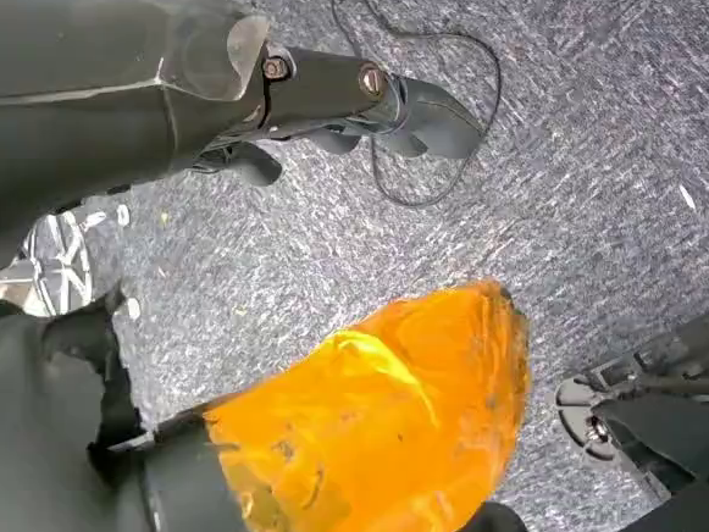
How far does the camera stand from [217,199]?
0.929m

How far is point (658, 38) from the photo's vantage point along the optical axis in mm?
504

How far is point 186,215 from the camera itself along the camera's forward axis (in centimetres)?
99.0

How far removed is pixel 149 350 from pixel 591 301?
2.961ft

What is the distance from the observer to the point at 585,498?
23.54 inches

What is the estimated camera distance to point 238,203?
35.31 inches

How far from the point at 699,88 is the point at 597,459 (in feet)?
1.303

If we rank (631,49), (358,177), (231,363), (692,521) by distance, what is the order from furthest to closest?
(231,363) → (358,177) → (631,49) → (692,521)

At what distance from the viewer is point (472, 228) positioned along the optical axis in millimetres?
642

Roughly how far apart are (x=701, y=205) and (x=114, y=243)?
42.90 inches

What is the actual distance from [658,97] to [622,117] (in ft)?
0.114

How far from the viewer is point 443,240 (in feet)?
2.191

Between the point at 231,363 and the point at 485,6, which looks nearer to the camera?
the point at 485,6

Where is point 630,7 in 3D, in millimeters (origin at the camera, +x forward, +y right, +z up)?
(517, 270, 253)

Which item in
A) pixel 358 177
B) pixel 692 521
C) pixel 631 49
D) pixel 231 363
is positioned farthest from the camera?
pixel 231 363

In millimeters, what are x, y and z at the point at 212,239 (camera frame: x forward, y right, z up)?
(950, -258, 47)

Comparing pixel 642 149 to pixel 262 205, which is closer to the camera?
pixel 642 149

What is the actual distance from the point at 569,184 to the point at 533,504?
15.25 inches

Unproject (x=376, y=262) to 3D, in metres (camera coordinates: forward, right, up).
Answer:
(0.736, 0.030, 0.004)

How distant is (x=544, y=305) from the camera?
1.961ft

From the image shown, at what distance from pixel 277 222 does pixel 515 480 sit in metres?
0.510

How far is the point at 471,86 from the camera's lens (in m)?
0.621

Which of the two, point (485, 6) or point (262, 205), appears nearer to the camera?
point (485, 6)
